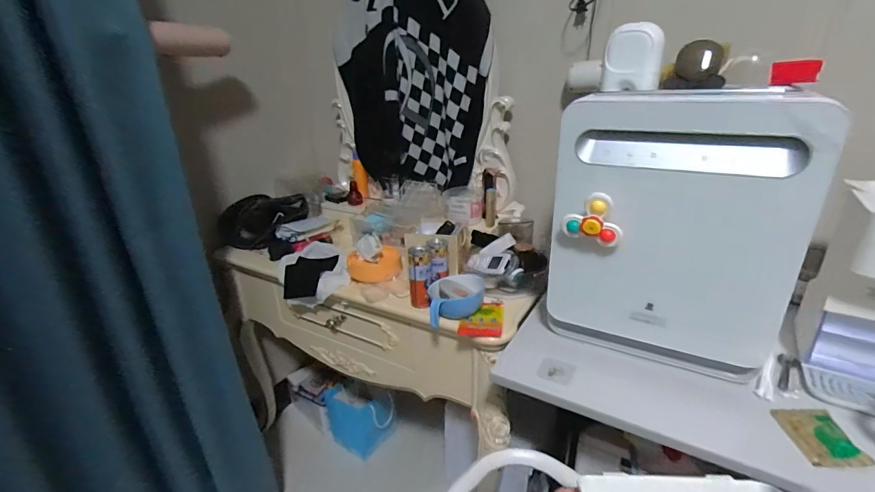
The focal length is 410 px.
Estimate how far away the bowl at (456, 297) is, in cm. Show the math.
Opposite edges: (427, 291), (485, 291)
Physical size ≈ 12.0 cm
Size in pixels = 485 - 427 = 58 px
Distance from the camera = focal length × physical size / size in pixels = 410 × 12.0 / 58 = 84.8 cm
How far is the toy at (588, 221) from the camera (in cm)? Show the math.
Opposite edges: (562, 229), (621, 229)
Physical size ≈ 9.3 cm
Size in pixels = 621 - 562 = 59 px
Distance from the camera = focal length × physical size / size in pixels = 410 × 9.3 / 59 = 64.6 cm
